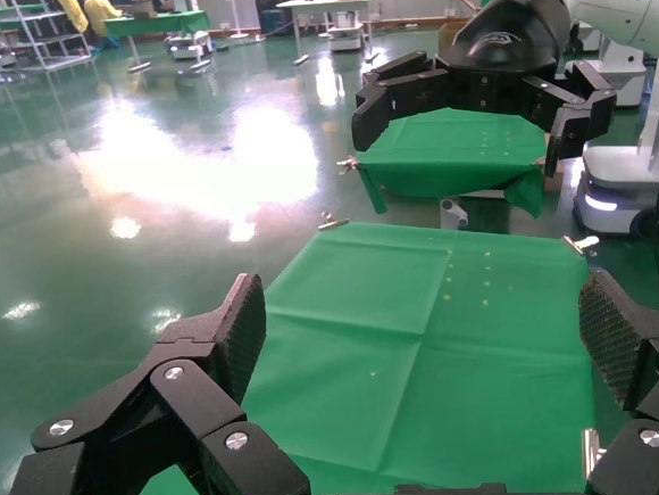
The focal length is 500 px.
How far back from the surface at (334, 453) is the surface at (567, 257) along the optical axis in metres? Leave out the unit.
0.3
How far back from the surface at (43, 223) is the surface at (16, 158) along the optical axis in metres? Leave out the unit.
0.8
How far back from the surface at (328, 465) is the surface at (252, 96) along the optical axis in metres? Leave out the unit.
4.0
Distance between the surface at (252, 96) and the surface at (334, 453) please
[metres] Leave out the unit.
4.4
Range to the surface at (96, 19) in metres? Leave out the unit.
6.1
